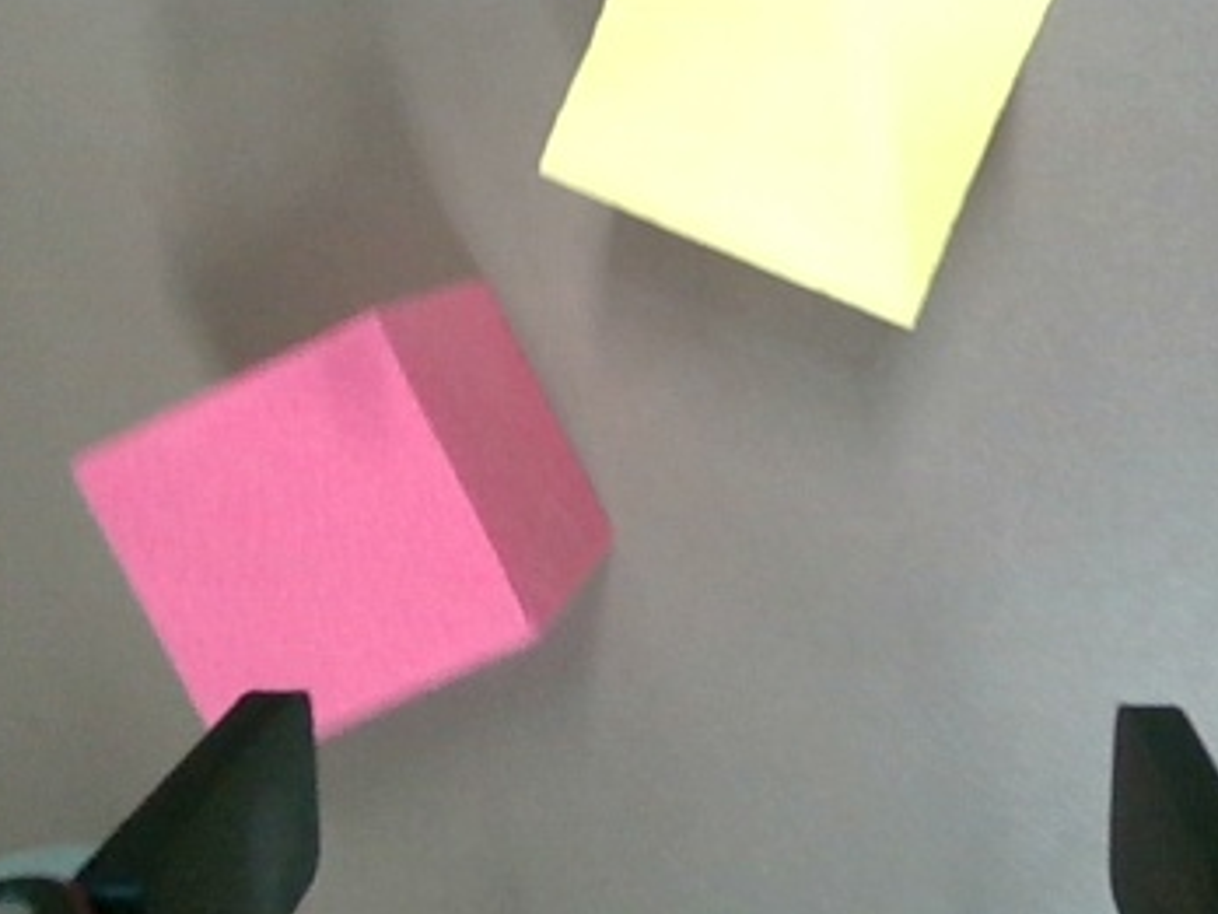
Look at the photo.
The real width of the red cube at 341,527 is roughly 8.0 cm.
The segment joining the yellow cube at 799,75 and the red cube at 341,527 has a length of 10.4 cm.
